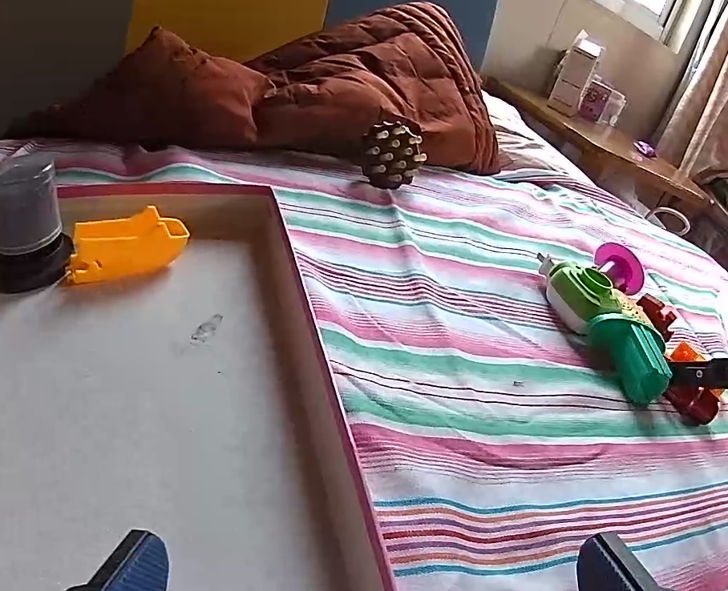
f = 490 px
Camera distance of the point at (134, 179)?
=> 14.6 in
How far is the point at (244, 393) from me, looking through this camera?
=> 8.4 in
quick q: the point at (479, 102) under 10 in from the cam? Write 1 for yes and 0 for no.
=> 0
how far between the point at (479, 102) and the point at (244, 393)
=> 21.1 in
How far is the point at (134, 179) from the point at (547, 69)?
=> 54.6 in
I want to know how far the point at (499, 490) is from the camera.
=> 8.3 in
